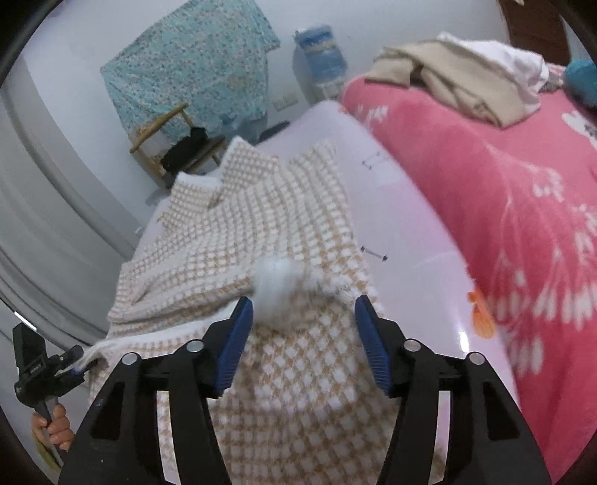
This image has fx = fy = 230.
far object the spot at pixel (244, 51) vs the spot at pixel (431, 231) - the spot at pixel (244, 51)
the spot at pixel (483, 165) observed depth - 7 inches
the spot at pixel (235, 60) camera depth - 47 inches
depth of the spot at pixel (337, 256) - 7 inches
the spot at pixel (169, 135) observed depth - 58 inches
